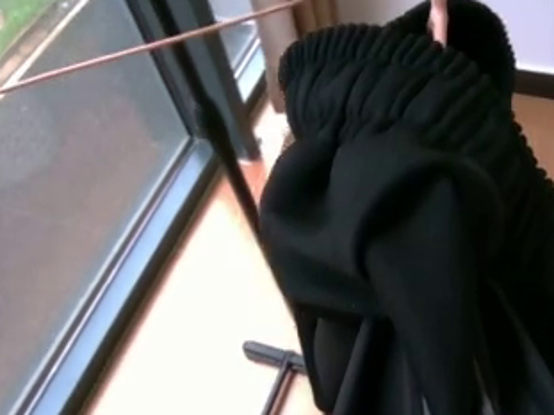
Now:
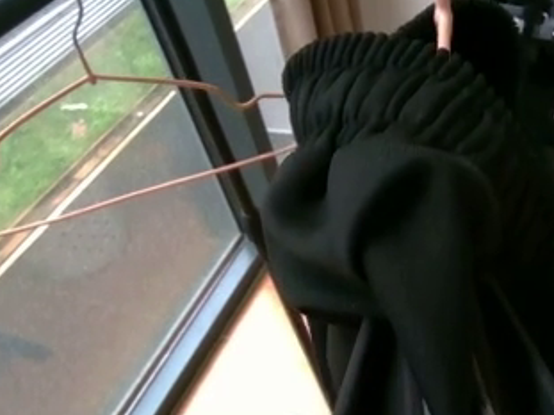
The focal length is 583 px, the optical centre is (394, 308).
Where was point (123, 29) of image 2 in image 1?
out of view
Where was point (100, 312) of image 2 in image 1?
[34, 225]
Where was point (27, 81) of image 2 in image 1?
out of view
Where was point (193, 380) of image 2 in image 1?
[145, 298]
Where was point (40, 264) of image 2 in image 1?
out of view
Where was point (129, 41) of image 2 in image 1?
out of view
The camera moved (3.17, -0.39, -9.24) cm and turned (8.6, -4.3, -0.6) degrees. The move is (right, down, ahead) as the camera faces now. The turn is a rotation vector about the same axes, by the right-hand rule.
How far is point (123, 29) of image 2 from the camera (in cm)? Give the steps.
Match in image 1: out of view, so can't triangulate
Depth by eye ≈ 123.8 cm
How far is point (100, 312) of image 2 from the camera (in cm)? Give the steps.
Match in image 1: (34, 225)
Lens distortion: small
Without the rotation = (34, 225) rotated by (-8.6, 4.3, 0.6) degrees = (96, 311)
Shift in x = 96 − 100 = -4 px, too small to triangulate
Depth by eye ≈ 142.4 cm
